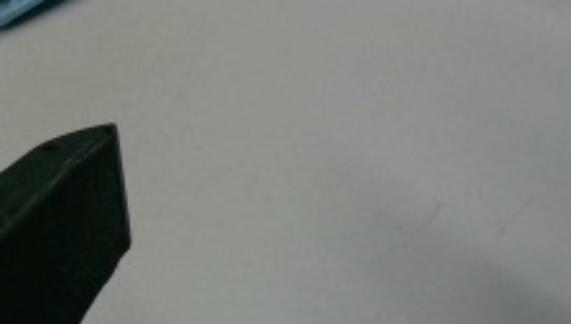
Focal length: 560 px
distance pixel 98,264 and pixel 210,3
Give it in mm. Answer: 179 millimeters
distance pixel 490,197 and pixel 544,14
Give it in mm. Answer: 80 millimeters
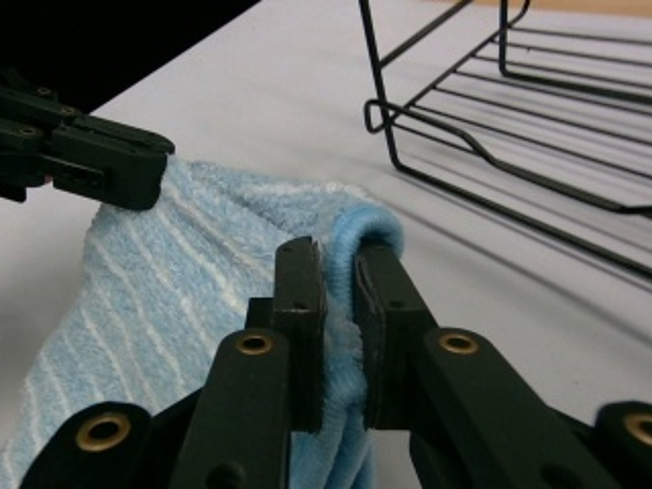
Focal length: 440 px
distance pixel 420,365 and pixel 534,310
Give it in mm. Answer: 136 millimeters
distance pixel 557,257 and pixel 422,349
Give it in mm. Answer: 157 millimeters
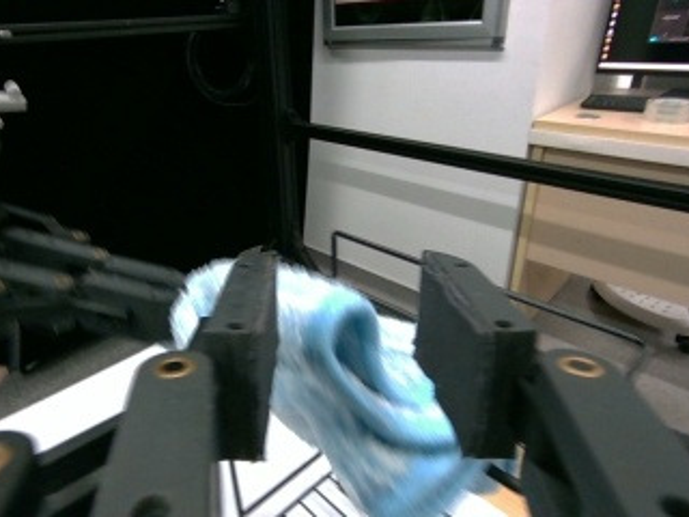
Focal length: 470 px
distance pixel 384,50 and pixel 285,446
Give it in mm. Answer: 1338 millimeters
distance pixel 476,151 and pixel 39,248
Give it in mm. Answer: 1031 millimeters
